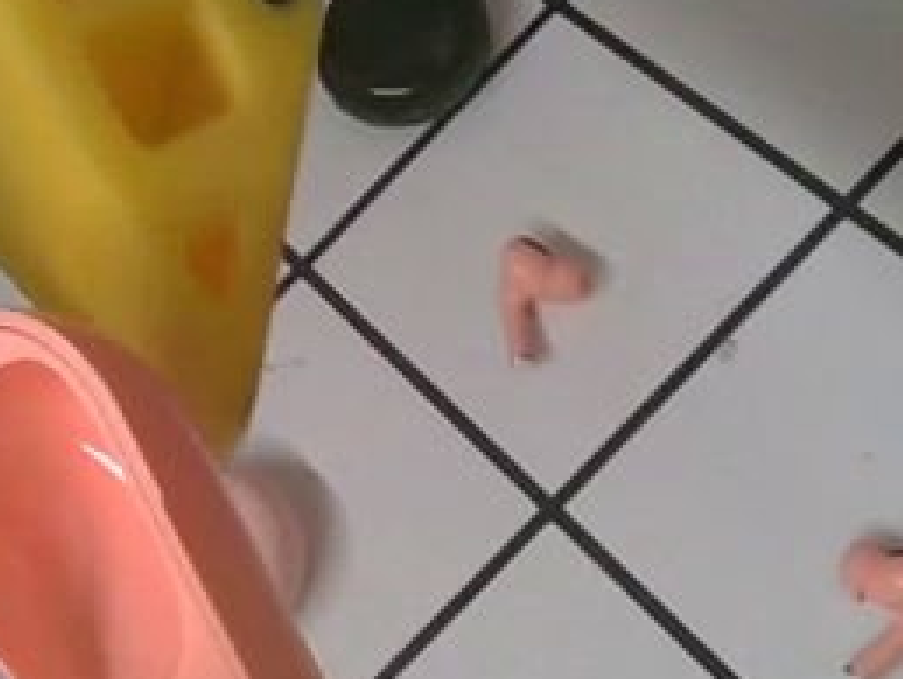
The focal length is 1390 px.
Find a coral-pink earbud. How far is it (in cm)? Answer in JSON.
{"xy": [887, 575], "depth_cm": 28.8}
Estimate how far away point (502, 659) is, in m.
0.324
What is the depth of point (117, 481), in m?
0.093
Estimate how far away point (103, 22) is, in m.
0.103
